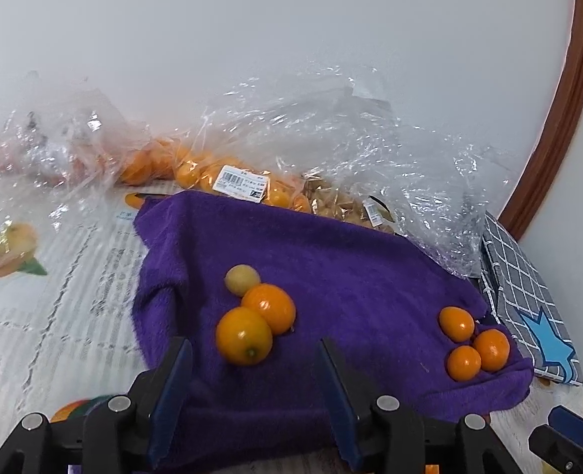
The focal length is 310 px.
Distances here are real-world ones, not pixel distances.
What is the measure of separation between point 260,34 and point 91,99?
233 mm

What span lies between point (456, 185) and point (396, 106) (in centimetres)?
16.9

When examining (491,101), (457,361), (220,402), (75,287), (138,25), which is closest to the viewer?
(220,402)

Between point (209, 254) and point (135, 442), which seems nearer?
point (135, 442)

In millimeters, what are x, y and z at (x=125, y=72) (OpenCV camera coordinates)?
(-213, -230, 328)

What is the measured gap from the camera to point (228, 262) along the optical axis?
248 mm

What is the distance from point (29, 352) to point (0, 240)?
102mm

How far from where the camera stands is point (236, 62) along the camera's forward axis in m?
0.361

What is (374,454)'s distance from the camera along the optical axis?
59mm

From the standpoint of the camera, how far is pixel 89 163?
0.760ft

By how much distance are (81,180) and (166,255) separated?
0.135 metres

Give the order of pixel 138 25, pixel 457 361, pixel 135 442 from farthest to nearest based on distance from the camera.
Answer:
pixel 138 25
pixel 457 361
pixel 135 442

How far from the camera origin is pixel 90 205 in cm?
24.0

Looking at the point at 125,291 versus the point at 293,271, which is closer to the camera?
the point at 125,291

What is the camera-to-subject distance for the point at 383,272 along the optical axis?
330 mm

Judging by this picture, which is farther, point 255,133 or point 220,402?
point 255,133

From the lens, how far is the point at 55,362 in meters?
0.120

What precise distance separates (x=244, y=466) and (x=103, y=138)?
0.964ft

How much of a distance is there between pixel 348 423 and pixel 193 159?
33.7 cm

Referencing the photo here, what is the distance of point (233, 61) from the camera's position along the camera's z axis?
1.179 ft

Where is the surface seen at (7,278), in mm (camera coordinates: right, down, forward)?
(-198, 24, 145)

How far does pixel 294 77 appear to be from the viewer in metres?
0.384

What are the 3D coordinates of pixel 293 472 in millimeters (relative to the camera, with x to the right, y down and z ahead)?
(5, 121, 125)
